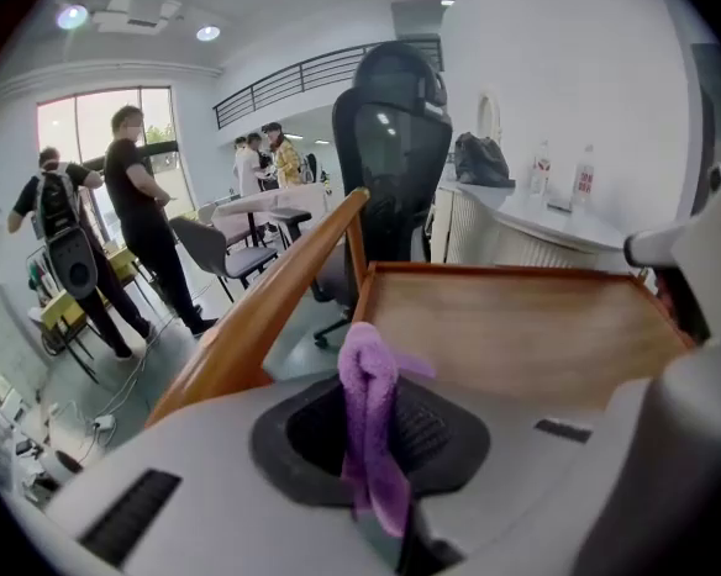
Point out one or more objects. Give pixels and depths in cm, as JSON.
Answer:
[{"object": "board", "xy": [510, 329], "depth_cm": 19.5}, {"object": "black office chair", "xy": [393, 136], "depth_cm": 35.9}, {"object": "cloth", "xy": [372, 422], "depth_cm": 8.6}]

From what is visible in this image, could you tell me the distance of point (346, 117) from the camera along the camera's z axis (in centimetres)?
27.3

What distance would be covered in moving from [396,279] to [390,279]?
10 mm

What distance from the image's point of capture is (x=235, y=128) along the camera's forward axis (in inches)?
124.08

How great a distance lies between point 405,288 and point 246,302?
0.772 feet

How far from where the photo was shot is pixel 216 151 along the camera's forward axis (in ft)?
10.87

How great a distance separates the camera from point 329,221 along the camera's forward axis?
0.17m

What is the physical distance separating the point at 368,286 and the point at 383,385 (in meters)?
0.20

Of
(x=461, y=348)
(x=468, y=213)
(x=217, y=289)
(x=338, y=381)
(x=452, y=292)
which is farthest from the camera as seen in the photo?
(x=217, y=289)

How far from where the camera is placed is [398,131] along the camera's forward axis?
1.169ft

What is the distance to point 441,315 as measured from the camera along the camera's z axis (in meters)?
0.23

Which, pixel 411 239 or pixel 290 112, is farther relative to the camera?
pixel 290 112

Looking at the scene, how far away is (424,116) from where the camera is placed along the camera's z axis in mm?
351

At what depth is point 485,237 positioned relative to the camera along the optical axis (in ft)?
2.83

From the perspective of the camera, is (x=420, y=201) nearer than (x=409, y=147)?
No

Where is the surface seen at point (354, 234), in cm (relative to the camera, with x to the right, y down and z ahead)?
(-0.8, -7.6, 25.9)

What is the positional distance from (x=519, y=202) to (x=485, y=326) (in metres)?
0.42

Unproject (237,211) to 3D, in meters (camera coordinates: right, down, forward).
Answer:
(-0.927, -0.569, 1.193)
